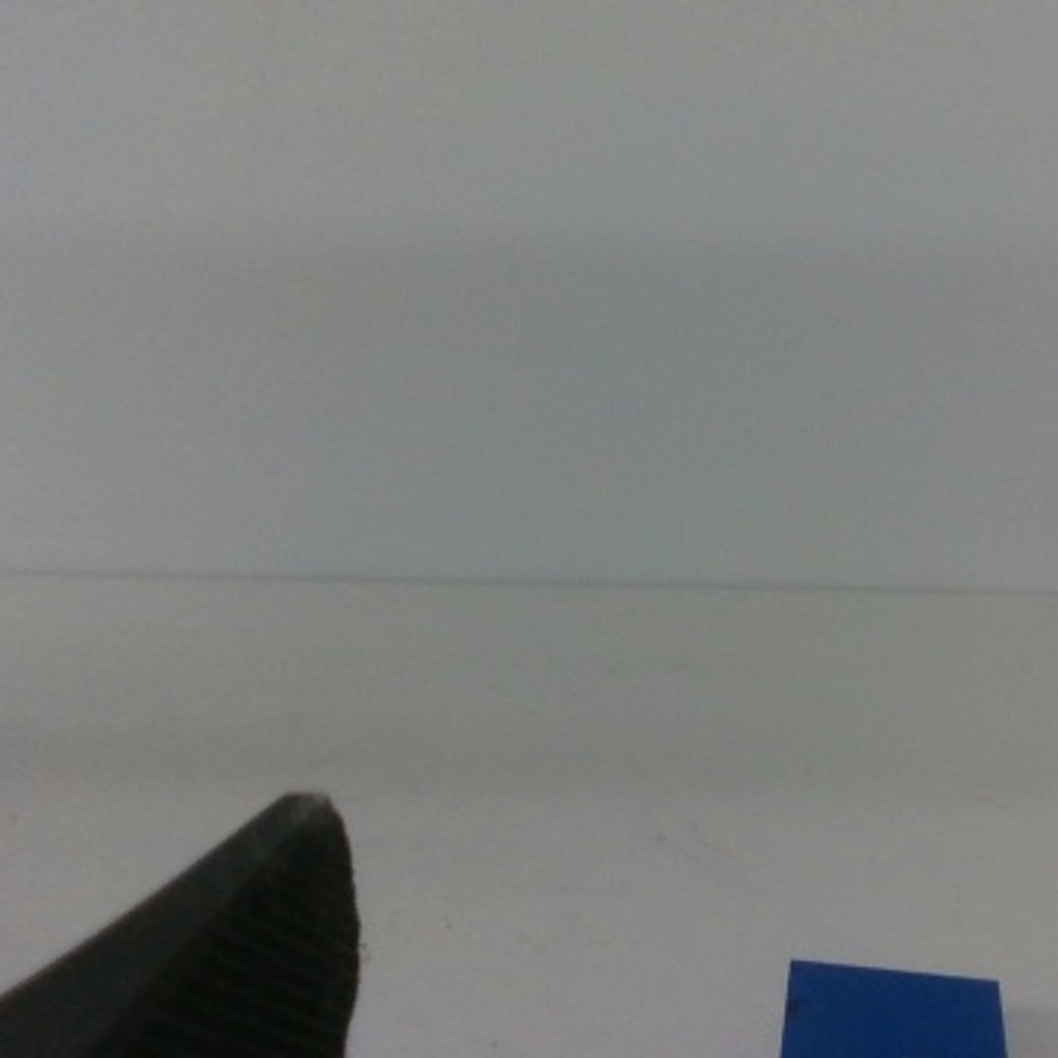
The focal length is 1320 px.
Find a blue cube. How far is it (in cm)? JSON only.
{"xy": [894, 1009], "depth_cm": 32.8}
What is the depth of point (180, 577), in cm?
68.1
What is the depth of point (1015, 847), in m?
0.46
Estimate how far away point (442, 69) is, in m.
0.59
